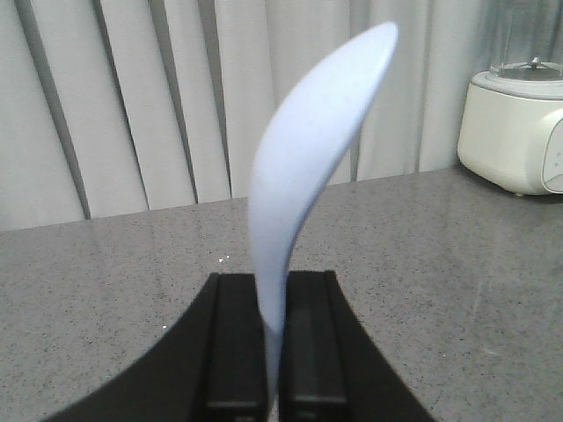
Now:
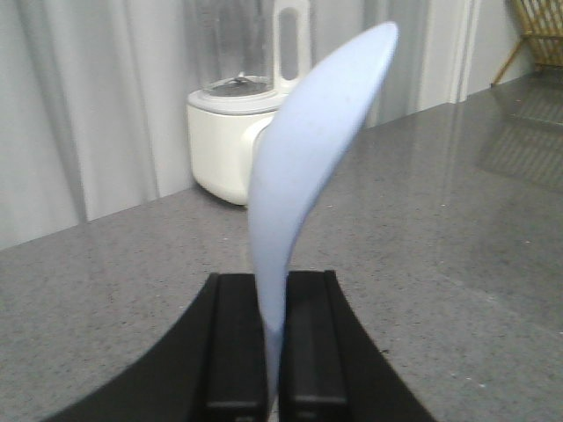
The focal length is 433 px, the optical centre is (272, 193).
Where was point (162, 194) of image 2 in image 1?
[421, 169]
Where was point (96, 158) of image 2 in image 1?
[376, 127]
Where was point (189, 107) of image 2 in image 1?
[473, 87]
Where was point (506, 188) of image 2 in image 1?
out of view
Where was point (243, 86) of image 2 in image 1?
[537, 71]
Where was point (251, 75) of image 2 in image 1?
[546, 61]
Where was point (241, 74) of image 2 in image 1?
[535, 59]
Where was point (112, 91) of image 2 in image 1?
[403, 68]
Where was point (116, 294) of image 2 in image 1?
[397, 245]
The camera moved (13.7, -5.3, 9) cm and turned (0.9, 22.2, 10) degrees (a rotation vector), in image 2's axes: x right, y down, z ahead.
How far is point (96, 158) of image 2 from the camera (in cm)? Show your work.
In image 1: (376, 127)
Lens distortion: small
With the camera's turn undone = (376, 127) rotated by (-0.9, -22.2, -10) degrees = (194, 133)
Disparity in x = 194 - 96 = 98 px
Pixels from centre = 194 - 272 = -78 px
Depth = (focal length · move right - pixels from centre · move ahead) / disparity = (433 · 13.7 - (-78) · 9) / 98 = (5932.1 - (-702)) / 98 = 6634.1 / 98 = 67.7 cm
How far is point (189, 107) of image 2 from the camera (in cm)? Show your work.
In image 1: (473, 87)
Lens distortion: small
With the camera's turn undone = (473, 87) rotated by (-0.9, -22.2, -10) degrees = (274, 86)
Disparity in x = 274 - 189 = 85 px
Pixels from centre = 274 - 272 = 2 px
Depth = (focal length · move right - pixels from centre · move ahead) / disparity = (433 · 13.7 - 2 · 9) / 85 = (5932.1 - 18) / 85 = 5914.1 / 85 = 69.6 cm
